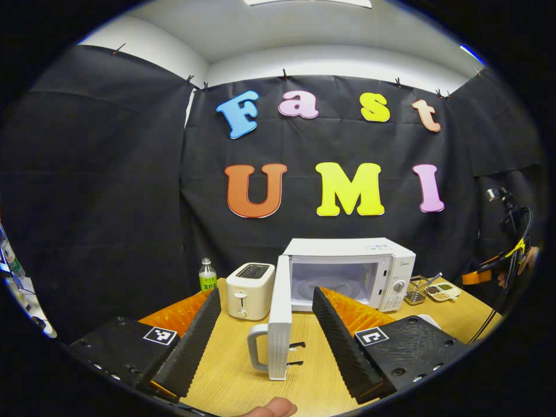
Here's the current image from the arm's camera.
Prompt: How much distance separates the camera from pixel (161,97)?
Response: About 73 cm from the camera.

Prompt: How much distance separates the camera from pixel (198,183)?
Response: About 90 cm from the camera.

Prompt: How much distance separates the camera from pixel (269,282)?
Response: About 53 cm from the camera.

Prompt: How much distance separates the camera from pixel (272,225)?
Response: About 87 cm from the camera.

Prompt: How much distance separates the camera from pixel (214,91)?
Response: About 93 cm from the camera.

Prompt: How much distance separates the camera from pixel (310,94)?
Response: About 87 cm from the camera.

